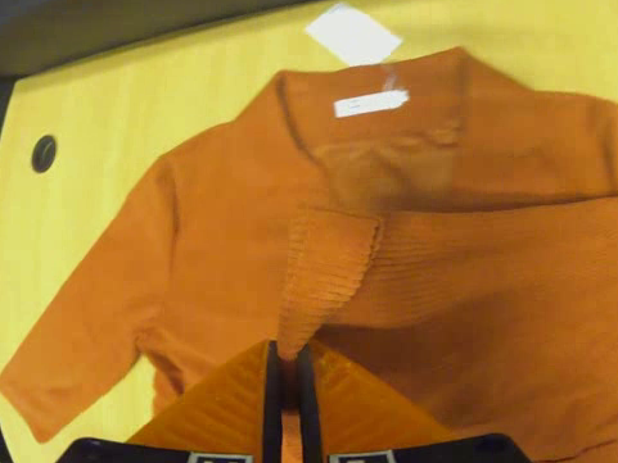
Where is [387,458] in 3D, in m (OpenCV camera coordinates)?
(0.017, 0.056, 0.075)

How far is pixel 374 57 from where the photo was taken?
1.098ft

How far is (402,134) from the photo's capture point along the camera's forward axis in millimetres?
319

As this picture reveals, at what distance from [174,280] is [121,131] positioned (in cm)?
20.6

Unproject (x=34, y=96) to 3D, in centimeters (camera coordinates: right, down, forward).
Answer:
(-41.4, -21.0, 48.6)

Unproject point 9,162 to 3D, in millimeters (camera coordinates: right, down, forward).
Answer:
(-442, -94, 486)

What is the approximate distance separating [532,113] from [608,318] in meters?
0.186

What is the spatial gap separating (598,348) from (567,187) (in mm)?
136

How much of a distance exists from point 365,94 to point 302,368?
27.2 centimetres

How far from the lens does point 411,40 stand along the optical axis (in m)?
0.328

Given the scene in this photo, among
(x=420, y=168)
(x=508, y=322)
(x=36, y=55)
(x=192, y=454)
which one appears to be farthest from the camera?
(x=36, y=55)

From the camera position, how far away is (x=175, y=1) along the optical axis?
31.7cm

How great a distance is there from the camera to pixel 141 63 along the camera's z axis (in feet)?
1.379

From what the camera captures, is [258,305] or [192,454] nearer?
[192,454]

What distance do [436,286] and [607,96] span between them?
24.1 cm

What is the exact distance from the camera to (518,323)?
247 millimetres

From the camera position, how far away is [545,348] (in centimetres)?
23.9

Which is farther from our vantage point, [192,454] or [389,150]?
[389,150]

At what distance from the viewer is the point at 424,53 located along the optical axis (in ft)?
1.060

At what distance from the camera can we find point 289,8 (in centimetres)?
36.6

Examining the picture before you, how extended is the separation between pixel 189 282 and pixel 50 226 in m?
0.235

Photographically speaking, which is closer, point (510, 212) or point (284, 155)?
point (510, 212)

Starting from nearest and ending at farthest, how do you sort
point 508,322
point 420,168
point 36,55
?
point 508,322
point 420,168
point 36,55
